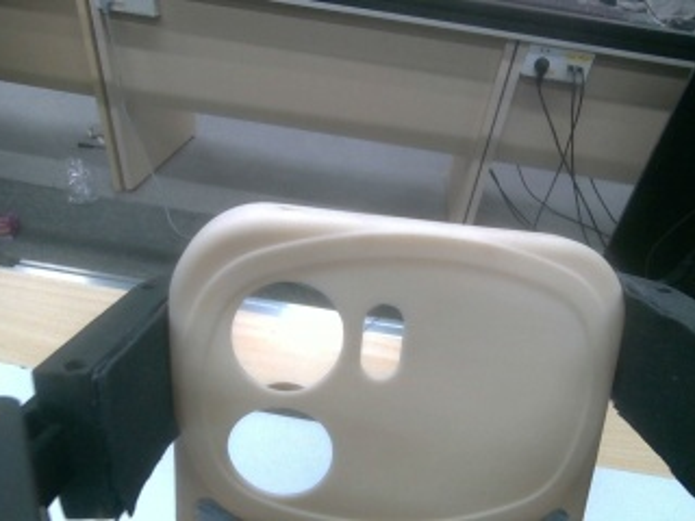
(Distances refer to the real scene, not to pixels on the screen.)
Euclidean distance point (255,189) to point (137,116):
46 centimeters.
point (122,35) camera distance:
136 centimeters.
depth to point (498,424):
8 centimeters.
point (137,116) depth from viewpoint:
160 centimeters.
